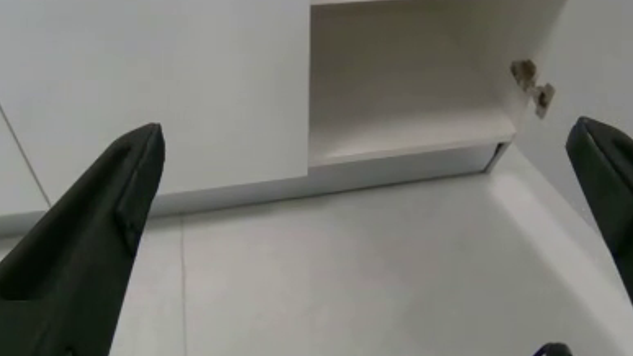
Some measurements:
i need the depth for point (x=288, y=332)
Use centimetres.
71.8 centimetres
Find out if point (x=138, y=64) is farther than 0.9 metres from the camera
No
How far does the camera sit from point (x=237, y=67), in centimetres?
64.4 centimetres
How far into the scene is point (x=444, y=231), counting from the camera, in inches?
33.0 inches
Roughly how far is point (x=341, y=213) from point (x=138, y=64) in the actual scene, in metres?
0.389 metres
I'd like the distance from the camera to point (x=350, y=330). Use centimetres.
72.2 centimetres
